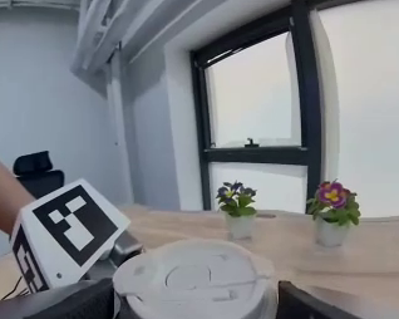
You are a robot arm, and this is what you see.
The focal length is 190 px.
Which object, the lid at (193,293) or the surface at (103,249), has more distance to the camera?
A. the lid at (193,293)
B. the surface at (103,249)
B

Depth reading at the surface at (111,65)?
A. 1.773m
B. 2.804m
A

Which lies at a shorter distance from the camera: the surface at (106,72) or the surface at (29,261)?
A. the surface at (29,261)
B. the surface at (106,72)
A

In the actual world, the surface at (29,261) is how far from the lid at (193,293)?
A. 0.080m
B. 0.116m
B

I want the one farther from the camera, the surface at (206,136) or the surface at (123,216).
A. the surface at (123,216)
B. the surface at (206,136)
B

